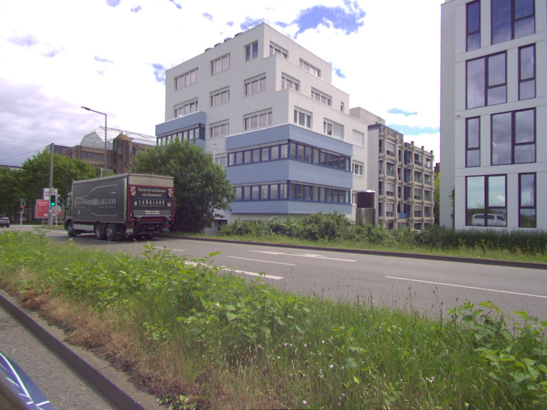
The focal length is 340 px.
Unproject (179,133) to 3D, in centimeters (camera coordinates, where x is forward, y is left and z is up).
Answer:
(4317, 1173, 877)

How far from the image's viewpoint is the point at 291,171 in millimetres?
30914

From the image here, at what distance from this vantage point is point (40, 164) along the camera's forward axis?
67526 mm

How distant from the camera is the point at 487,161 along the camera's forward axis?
19657 mm

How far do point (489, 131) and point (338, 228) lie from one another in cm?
1049

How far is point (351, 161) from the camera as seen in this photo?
41.0 meters

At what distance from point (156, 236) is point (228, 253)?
7967 millimetres

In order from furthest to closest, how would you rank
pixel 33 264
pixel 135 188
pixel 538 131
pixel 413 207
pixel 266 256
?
1. pixel 413 207
2. pixel 538 131
3. pixel 135 188
4. pixel 266 256
5. pixel 33 264

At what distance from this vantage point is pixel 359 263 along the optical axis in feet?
32.3

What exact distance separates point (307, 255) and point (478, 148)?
14.9 m

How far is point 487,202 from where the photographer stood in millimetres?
19698

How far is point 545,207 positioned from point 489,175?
322cm

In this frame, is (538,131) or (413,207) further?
(413,207)

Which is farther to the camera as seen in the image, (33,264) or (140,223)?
(140,223)

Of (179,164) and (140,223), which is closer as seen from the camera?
(140,223)

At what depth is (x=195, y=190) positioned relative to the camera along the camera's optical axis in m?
20.2

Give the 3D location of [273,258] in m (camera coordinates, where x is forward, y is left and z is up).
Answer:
(11.13, -0.01, -1.71)

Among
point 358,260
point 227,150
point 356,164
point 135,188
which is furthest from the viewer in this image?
point 356,164

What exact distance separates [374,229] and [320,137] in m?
16.4

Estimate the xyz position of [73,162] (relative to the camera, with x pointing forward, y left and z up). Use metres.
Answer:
(74.50, 42.67, 8.83)

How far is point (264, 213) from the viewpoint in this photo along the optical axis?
32.7 meters

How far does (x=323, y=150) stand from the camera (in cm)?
3497

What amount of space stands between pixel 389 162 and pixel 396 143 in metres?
4.32
